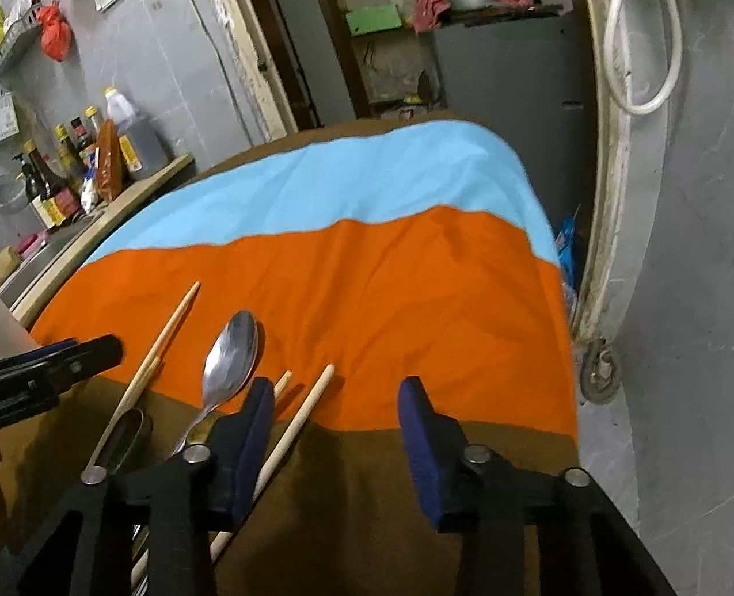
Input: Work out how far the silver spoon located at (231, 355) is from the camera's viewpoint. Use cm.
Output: 17.2 centimeters
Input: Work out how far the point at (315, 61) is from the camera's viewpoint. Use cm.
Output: 156.1 centimeters
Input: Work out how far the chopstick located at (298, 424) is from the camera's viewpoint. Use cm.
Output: 14.2 centimeters
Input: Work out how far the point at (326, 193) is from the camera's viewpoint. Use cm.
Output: 29.6 centimeters
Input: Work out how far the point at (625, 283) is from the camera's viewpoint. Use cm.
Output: 75.1 centimeters
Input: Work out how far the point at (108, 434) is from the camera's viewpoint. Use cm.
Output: 14.9 centimeters
